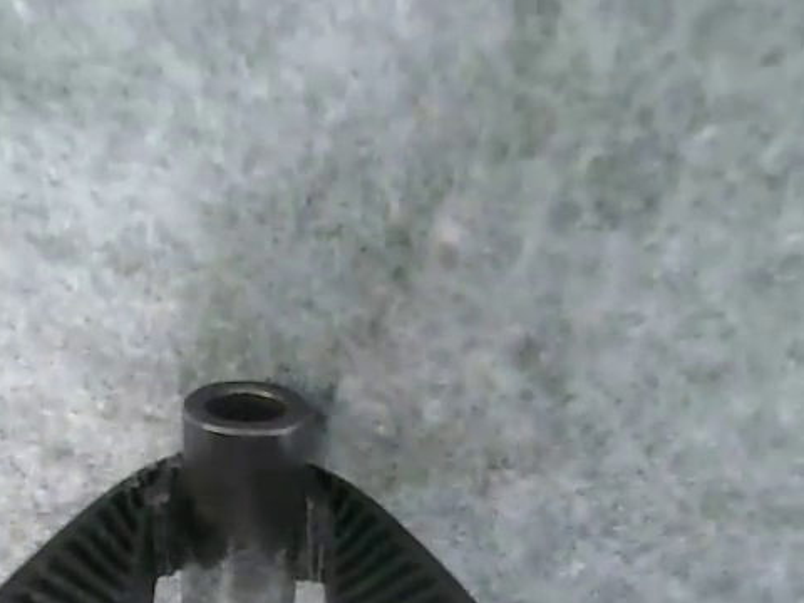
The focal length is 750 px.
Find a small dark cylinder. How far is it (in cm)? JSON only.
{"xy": [250, 429], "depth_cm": 10.2}
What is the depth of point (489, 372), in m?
0.118
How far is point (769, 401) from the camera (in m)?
0.119
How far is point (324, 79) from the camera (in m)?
0.103
